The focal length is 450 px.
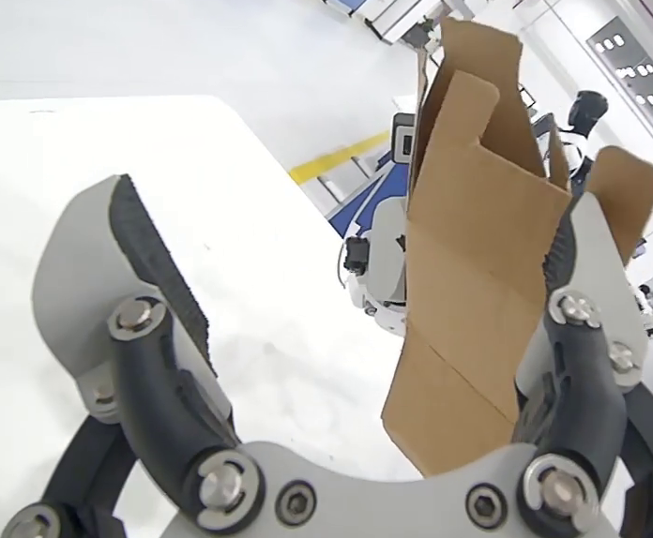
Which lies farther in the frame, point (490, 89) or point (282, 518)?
point (490, 89)

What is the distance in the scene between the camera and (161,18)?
2286 millimetres

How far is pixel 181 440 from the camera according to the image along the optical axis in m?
0.08

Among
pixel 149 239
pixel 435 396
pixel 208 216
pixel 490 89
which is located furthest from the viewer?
pixel 208 216

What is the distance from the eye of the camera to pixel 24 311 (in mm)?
379

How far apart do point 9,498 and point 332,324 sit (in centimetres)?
40.7

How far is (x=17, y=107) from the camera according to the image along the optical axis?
1.534 feet

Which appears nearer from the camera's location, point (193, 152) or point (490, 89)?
point (490, 89)

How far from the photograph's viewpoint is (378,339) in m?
0.72

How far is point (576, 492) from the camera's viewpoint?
0.197ft

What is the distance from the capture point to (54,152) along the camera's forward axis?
1.562 ft

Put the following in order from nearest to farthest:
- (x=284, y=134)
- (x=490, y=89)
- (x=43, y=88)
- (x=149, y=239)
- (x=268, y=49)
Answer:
(x=149, y=239) < (x=490, y=89) < (x=43, y=88) < (x=284, y=134) < (x=268, y=49)

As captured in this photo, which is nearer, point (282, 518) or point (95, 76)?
point (282, 518)

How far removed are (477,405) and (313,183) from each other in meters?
2.40

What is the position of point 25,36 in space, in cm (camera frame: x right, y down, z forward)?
(-105.0, -79.9, 153.6)

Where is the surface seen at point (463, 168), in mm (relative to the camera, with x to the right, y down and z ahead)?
(51, -37, 161)

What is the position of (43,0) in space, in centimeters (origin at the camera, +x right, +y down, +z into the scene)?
(-111.2, -103.3, 169.2)

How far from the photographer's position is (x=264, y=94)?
8.916 feet

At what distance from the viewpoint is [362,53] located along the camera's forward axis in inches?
218.62

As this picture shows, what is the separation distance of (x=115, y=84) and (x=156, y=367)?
6.572 ft

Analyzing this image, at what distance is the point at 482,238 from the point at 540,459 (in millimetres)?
111

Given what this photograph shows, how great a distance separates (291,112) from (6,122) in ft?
8.45

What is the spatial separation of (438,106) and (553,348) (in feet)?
0.39
